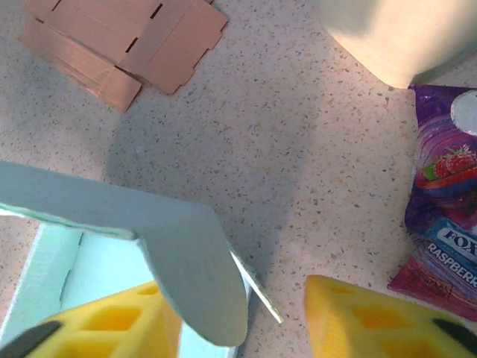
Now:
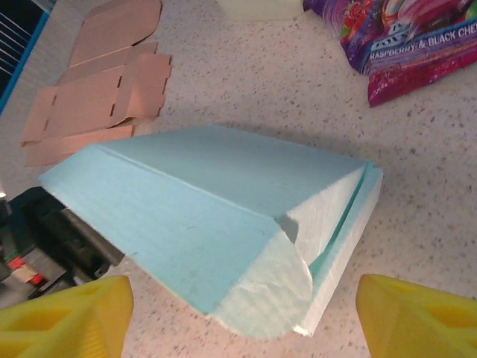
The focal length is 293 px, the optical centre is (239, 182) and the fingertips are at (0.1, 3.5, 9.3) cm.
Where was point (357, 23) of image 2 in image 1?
[448, 180]
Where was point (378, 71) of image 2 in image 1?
[423, 268]
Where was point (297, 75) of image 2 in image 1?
[342, 171]
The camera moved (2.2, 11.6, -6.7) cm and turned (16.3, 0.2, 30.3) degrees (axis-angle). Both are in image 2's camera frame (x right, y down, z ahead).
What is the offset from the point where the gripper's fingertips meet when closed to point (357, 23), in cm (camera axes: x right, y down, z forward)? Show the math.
In image 1: (448, 180)
Lens distortion: small
With the camera's turn undone = (448, 180) rotated by (-16.3, -0.2, -30.3) degrees = (436, 156)
Parallax in y = 156 - 23 = 133 px
Pixels from centre = 156 - 182 = -26 px
Depth = (focal length * move down - pixels from centre * move ahead) / parallax = (293 * 11.6 - (-26) * (-6.7)) / 133 = (3398.8 - 174.2) / 133 = 3224.6 / 133 = 24.2 cm
Right of the camera ≈ 9.9 cm
Down from the camera ≈ -13.2 cm
Offset = (right, down, depth) - fingertips = (9.9, -13.2, 24.2) - (0.1, 3.5, 9.3) = (9.8, -16.7, 14.9) cm
Is that point where the fingertips would close? no
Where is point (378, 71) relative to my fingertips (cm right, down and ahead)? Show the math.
In image 1: (423, 268)
Lens distortion: small
With the camera's turn undone = (423, 268) rotated by (-16.3, -0.2, -30.3) degrees = (478, 245)
Parallax in y = 245 - 71 = 174 px
Pixels from centre = 245 - 182 = 63 px
Depth = (focal length * move down - pixels from centre * move ahead) / parallax = (293 * 11.6 - 63 * (-6.7)) / 174 = (3398.8 - (-422.1)) / 174 = 3820.9 / 174 = 22.0 cm
Right of the camera = (x - centre x) * depth / focal length = (378 - 239) * 22.0 / 293 = 10.4 cm
Down from the camera = (y - centre y) * depth / focal length = (71 - 182) * 22.0 / 293 = -8.3 cm
Offset = (right, down, depth) - fingertips = (10.4, -8.3, 22.0) - (0.1, 3.5, 9.3) = (10.3, -11.8, 12.7) cm
Is that point where the fingertips would close? no
